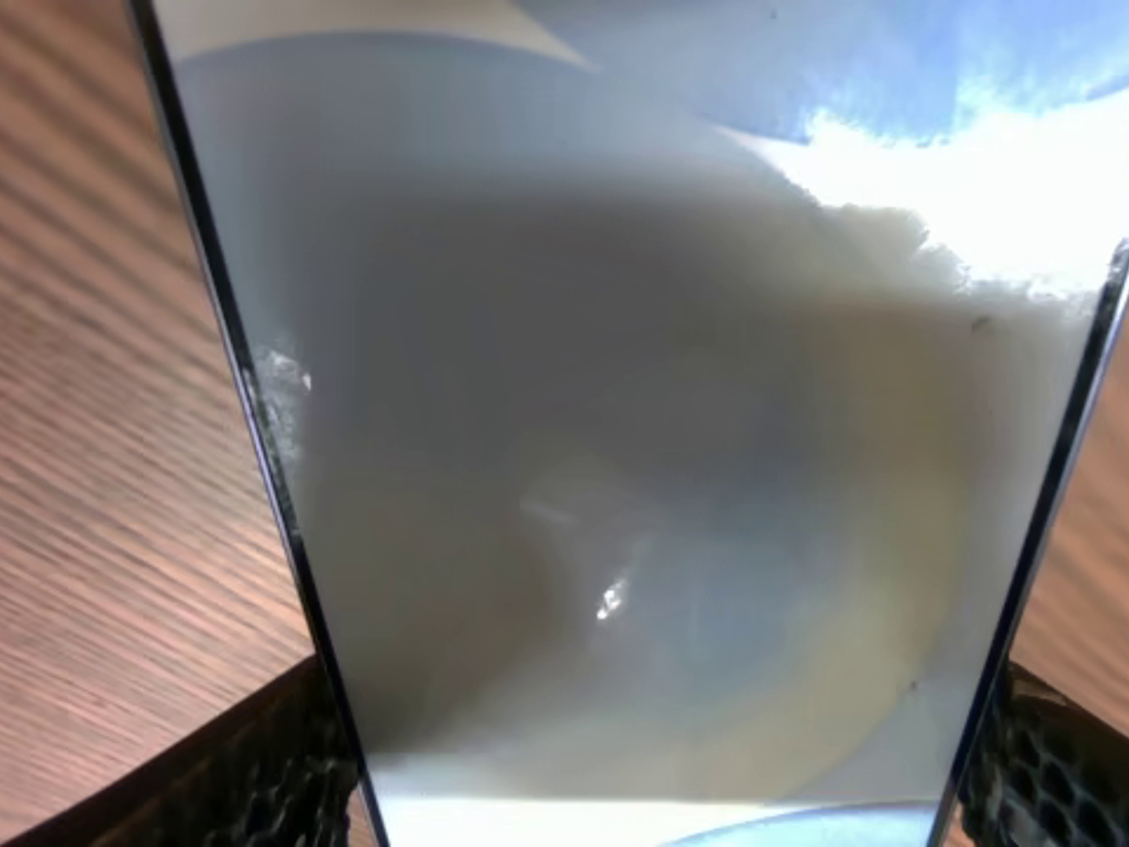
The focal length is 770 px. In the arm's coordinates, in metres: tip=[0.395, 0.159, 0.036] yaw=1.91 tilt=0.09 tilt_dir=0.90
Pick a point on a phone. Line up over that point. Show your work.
Phone: at (673, 262)
Going straight down, the gripper lands at: (665, 696)
Error right in the picture ≈ 0.001 m
Error up in the picture ≈ 0.056 m
Picture right, in the arm's axes = (cos(yaw), sin(yaw)) = (cos(1.91), sin(1.91)) = (-0.333, 0.943)
Picture up, in the arm's axes = (-sin(yaw), cos(yaw)) = (-0.943, -0.333)
Move = error right × picture right + error up × picture up = 0.001 × (-0.333, 0.943) + 0.056 × (-0.943, -0.333) = (-0.053, -0.018) m
New position = tip + move = (0.395, 0.159) + (-0.053, -0.018) = (0.342, 0.141) m
Length of the move = √((-0.053)² + (-0.018)²) = 0.056 m
Lined up to begin with (within 0.02 m)? 0.056 ≥ 0.02, so no
